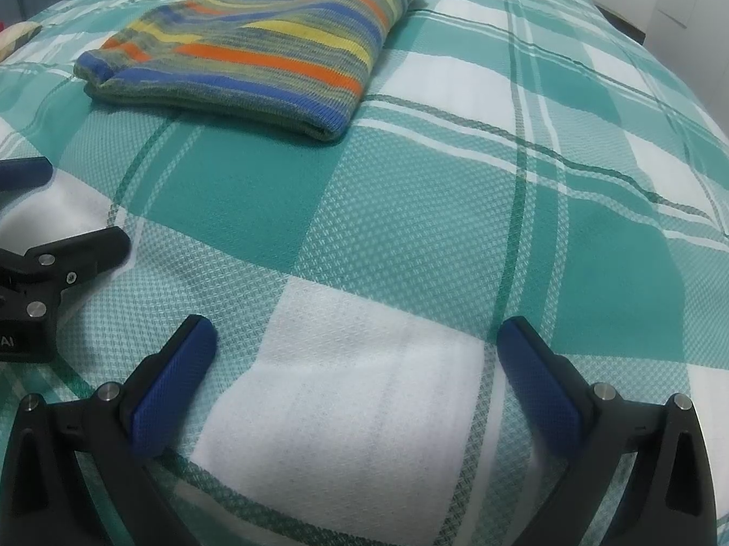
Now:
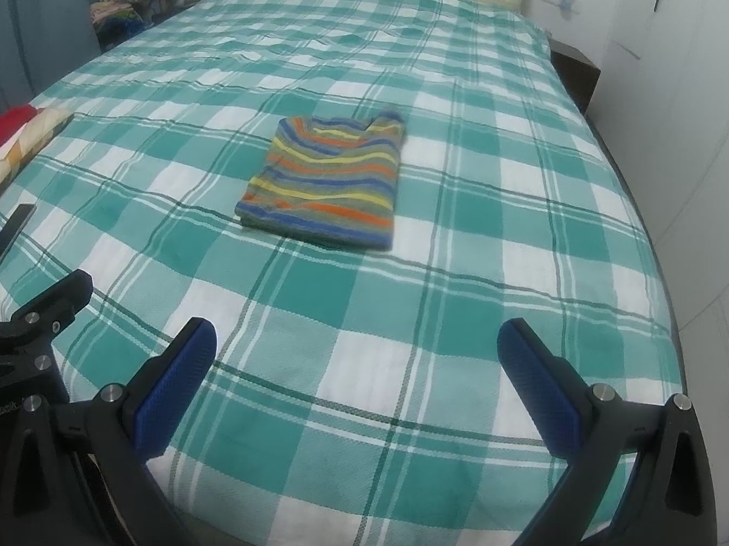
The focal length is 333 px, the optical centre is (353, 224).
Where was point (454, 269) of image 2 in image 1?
[566, 153]
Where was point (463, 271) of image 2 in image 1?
[585, 160]
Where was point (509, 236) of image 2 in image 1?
[632, 129]
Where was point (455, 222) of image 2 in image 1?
[543, 88]
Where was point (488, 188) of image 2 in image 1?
[579, 66]
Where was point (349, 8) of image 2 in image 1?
out of view
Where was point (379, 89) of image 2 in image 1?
out of view
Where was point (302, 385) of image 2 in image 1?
hidden
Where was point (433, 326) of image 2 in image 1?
[555, 268]
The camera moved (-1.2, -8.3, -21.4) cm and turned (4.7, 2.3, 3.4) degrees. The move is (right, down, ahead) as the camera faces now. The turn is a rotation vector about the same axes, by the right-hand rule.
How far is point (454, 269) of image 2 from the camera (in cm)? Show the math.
Same point in image 1: (566, 153)
Lens distortion: too large to triangulate
Depth ~ 36.5 cm
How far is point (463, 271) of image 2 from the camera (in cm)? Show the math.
Same point in image 1: (585, 160)
Lens distortion: too large to triangulate
Depth ~ 36.3 cm
